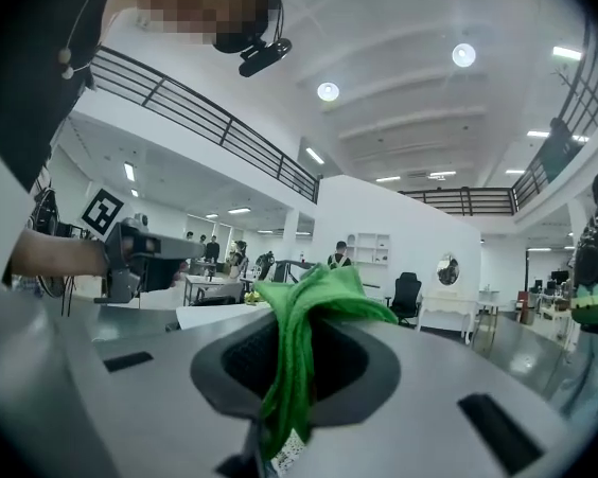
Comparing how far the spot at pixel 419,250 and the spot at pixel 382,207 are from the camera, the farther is the spot at pixel 382,207.
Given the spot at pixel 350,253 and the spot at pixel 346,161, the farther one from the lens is the spot at pixel 346,161.
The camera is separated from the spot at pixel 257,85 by 7.1 ft.
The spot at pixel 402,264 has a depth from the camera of 7.8 ft.
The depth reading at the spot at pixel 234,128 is 7.2 ft.
